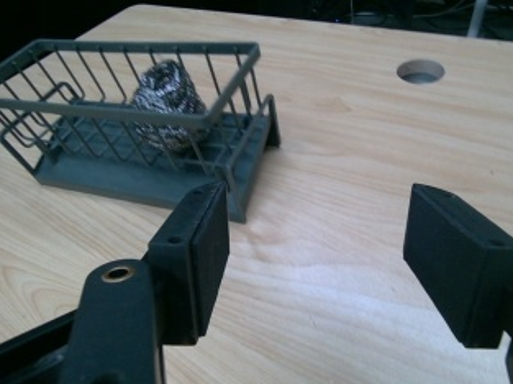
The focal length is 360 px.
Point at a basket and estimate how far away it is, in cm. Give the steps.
Position in the image: (92, 158)
Edges: (3, 127), (277, 132)
Size in pixels = √((277 − 3)² + (132 − 127)²) = 274 px
Actual size ≈ 24.3 cm
Distance from the camera = focal length × actual size ÷ size in pixels = 360 × 24.3 ÷ 274 = 31.9 cm
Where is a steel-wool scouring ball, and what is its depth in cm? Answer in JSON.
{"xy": [166, 94], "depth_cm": 24.8}
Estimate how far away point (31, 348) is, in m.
0.06
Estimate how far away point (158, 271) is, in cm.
7.0
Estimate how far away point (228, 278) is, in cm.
25.7
